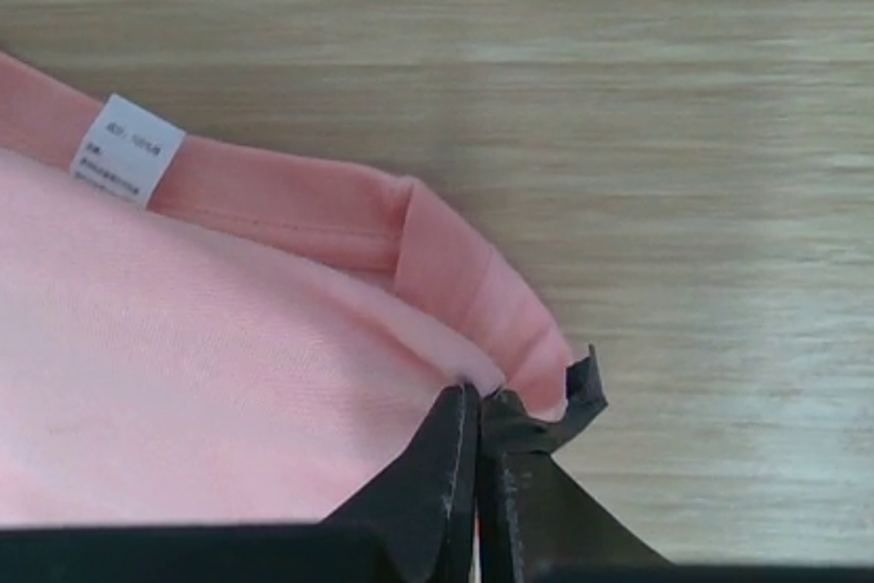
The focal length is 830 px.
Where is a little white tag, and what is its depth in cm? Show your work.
Position in the image: (123, 157)
Endpoints: (87, 131), (163, 173)
Apparent size = √((163 − 87)² + (173 − 131)²) = 87 px
Real size ≈ 2.3 cm
Depth = focal length × real size / apparent size = 830 × 2.3 / 87 = 21.9 cm
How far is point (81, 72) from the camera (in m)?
0.222
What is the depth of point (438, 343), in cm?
18.4
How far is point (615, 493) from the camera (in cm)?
22.6
